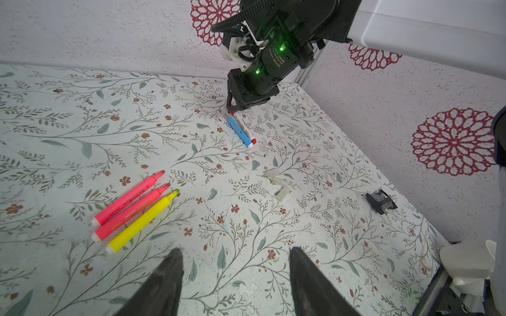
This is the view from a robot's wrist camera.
* **the yellow pen @ (144, 220) ahead of fingertips along the gripper's axis:** 14 cm
* **L/R of the yellow pen @ (144, 220) w.r.t. gripper:** left
